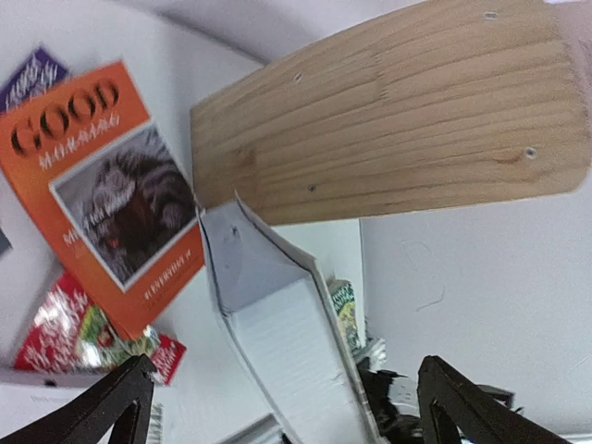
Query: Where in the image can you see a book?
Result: (102,185)
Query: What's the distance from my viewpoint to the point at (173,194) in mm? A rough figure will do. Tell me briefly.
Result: Depth: 356 mm.
